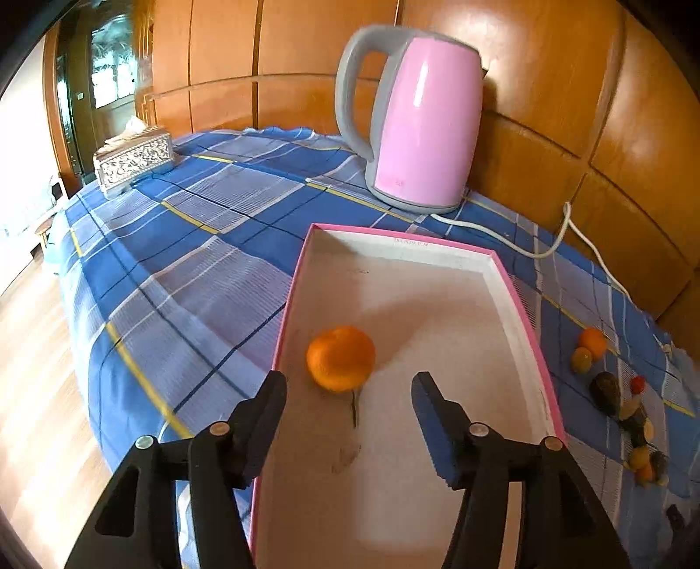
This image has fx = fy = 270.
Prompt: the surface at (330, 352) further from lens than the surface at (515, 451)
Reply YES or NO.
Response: YES

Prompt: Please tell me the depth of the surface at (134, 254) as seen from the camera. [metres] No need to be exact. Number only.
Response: 0.24

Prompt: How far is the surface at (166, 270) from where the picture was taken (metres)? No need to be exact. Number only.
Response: 0.23

